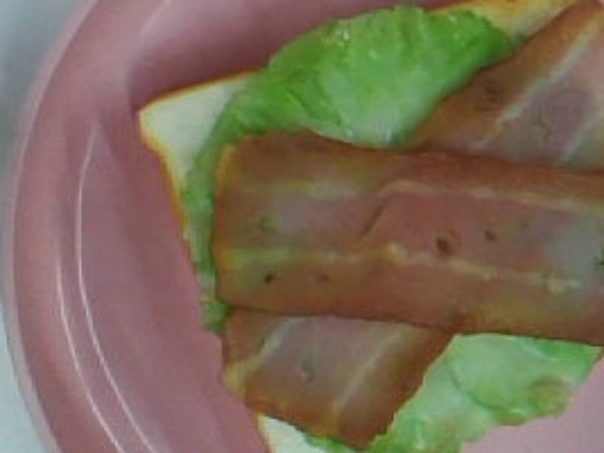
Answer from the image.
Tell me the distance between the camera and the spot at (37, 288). That's 28.5 cm.
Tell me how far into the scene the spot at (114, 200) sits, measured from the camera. Its depth is about 30.1 cm.
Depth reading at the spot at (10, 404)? The camera is 30.7 cm from the spot at (10, 404).
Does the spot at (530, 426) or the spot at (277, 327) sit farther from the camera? The spot at (530, 426) sits farther back.
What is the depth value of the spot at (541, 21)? 29.6 cm or so.
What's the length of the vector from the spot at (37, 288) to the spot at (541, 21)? About 14.9 cm apart.
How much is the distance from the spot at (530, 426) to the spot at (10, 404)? Roughly 14.4 cm.
